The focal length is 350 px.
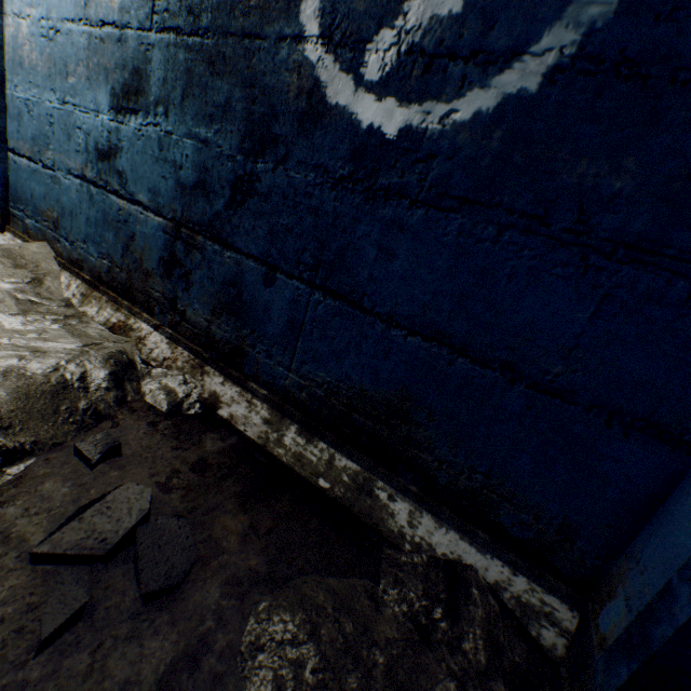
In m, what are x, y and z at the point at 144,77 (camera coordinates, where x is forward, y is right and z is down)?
(1.36, -0.79, -1.05)

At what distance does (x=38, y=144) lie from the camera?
1847mm

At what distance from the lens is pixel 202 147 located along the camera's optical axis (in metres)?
1.26

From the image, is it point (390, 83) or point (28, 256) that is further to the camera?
point (28, 256)

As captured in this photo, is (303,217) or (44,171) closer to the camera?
(303,217)

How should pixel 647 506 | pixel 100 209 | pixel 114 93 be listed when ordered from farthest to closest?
1. pixel 100 209
2. pixel 114 93
3. pixel 647 506

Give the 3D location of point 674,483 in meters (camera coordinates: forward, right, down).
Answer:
(0.74, 0.70, 0.30)

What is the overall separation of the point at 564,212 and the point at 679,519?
667 millimetres

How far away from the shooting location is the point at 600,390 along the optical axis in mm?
779

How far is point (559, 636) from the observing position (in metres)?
0.85

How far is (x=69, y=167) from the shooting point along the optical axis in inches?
68.1

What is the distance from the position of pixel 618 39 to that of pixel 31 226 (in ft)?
8.99

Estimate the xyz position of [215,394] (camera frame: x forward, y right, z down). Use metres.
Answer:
(1.35, -0.51, 0.19)

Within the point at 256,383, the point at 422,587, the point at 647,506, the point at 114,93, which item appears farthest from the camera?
the point at 114,93

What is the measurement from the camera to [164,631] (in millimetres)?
690

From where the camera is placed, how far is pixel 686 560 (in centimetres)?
57

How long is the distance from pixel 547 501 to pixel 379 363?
56 centimetres

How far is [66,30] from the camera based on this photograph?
5.13 ft

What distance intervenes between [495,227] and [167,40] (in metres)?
1.38

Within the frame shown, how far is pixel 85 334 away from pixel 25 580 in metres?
1.09

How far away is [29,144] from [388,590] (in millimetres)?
2720

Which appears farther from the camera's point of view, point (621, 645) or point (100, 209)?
point (100, 209)

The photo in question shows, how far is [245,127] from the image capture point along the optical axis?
1.15m
